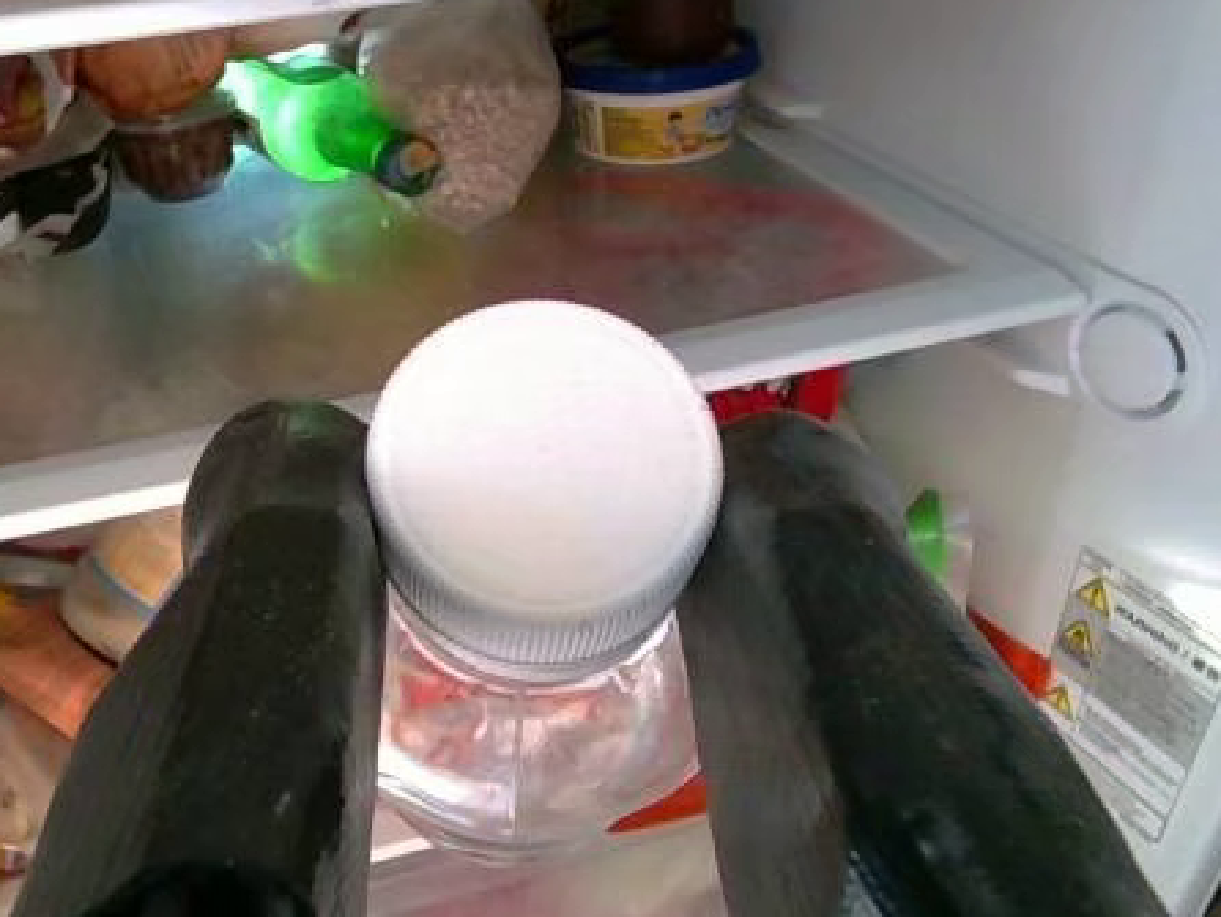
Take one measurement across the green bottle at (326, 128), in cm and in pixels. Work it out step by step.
True span ≈ 6.3 cm
Opposite edges: (287, 171), (366, 86)
Apparent span = √((366 − 287)² + (171 − 86)²) = 116 px
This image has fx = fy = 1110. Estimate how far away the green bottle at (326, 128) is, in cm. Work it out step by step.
Depth = focal length × true span / apparent span = 1110 × 6.3 / 116 = 60.3 cm
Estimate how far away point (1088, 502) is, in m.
0.455
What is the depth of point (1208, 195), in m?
0.375
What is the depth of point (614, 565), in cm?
8.6
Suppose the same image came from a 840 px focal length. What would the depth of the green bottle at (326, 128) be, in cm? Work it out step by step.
Depth = focal length × true span / apparent span = 840 × 6.3 / 116 = 45.6 cm
